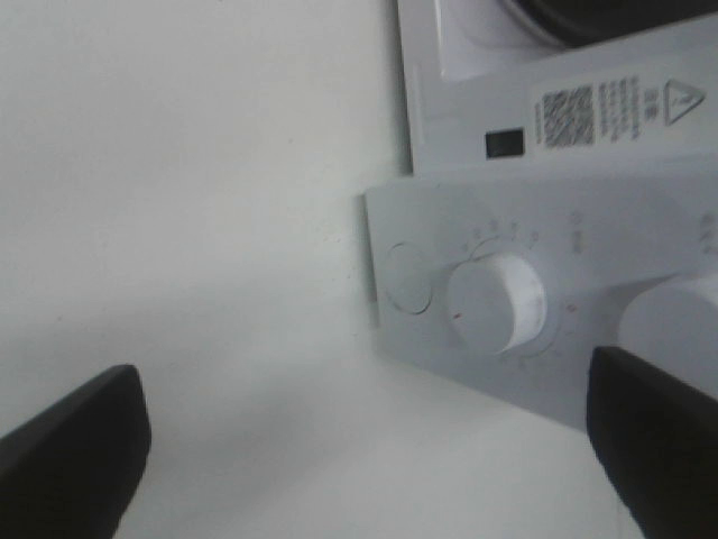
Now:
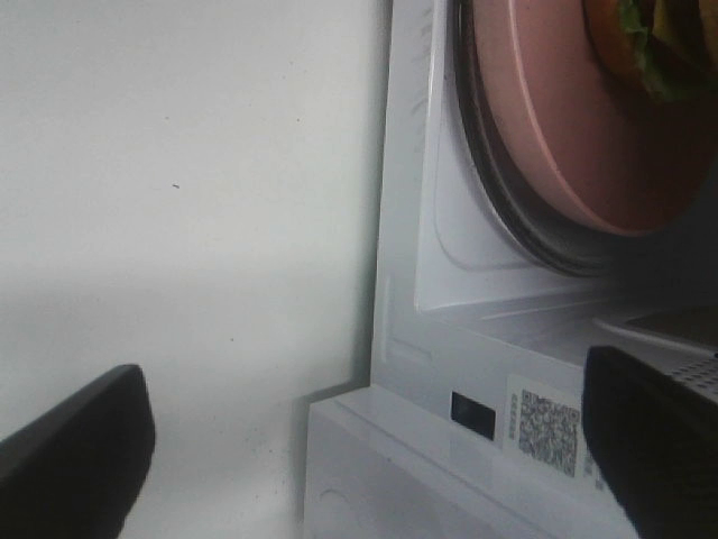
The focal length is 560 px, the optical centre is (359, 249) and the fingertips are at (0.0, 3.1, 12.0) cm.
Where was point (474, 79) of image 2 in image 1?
out of view
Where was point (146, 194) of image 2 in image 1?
out of view
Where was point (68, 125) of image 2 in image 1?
out of view
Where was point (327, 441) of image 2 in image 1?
[387, 204]
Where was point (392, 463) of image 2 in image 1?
[441, 186]
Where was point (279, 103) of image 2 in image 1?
out of view
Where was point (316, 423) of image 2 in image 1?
[375, 195]
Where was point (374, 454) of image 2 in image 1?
[426, 189]
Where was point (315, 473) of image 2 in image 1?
[380, 240]
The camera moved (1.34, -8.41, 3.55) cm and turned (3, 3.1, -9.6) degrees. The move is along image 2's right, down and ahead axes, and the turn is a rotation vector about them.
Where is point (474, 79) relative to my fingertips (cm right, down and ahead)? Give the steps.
In image 1: out of view, so can't triangulate
Estimated depth ≈ 24.1 cm
Right of the camera = (x - centre x) · depth / focal length = (474 - 359) · 24.1 / 560 = 4.9 cm
Down from the camera = (y - centre y) · depth / focal length = (79 - 249) · 24.1 / 560 = -7.3 cm
From the fingertips = (right, down, depth) - fingertips = (4.9, -7.3, 24.1) - (0.0, 3.1, 12.0) = (4.9, -10.4, 12.1) cm
Between the fingers? no
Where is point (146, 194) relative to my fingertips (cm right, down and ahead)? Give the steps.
In image 1: out of view, so can't triangulate
Estimated depth ≈ 20.5 cm
Right of the camera = (x - centre x) · depth / focal length = (146 - 359) · 20.5 / 560 = -7.8 cm
Down from the camera = (y - centre y) · depth / focal length = (194 - 249) · 20.5 / 560 = -2.0 cm
From the fingertips = (right, down, depth) - fingertips = (-7.8, -2.0, 20.5) - (0.0, 3.1, 12.0) = (-7.8, -5.1, 8.5) cm
Between the fingers? no
